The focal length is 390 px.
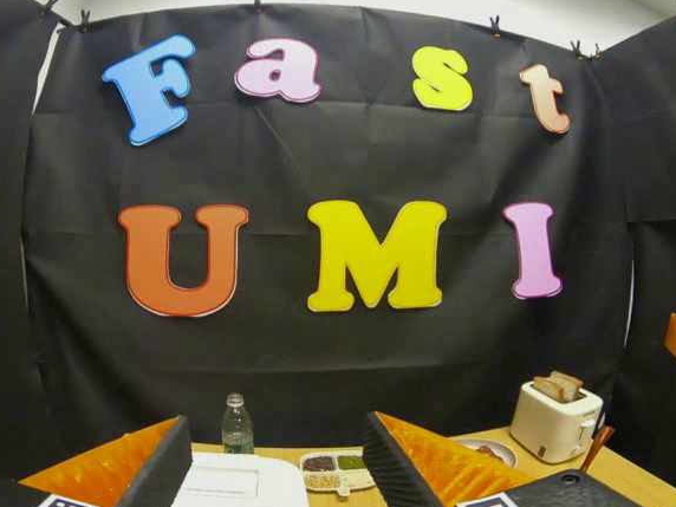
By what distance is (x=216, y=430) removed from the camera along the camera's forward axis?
0.775 m

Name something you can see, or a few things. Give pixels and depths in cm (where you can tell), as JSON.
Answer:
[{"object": "small divided dish", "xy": [336, 469], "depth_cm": 62.6}, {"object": "water bottle", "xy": [238, 426]}, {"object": "cream toaster", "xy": [554, 420], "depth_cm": 57.5}]

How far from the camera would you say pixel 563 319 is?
3.028 feet

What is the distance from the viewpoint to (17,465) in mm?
483

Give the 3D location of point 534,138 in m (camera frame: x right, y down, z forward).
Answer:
(0.545, -0.349, 0.886)

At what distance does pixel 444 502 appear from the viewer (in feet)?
0.245

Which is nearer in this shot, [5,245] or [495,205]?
[5,245]

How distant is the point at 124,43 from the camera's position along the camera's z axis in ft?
2.506

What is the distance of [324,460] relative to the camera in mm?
661

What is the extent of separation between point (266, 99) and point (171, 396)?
84.1 cm

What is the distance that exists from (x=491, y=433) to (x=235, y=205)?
862mm

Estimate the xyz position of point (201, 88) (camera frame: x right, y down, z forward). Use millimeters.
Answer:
(-327, -474, 815)

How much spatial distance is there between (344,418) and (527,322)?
556 millimetres

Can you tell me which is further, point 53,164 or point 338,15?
point 338,15

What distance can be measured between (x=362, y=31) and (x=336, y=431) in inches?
46.69

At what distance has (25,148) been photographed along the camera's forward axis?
2.058ft

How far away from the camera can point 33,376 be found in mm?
625
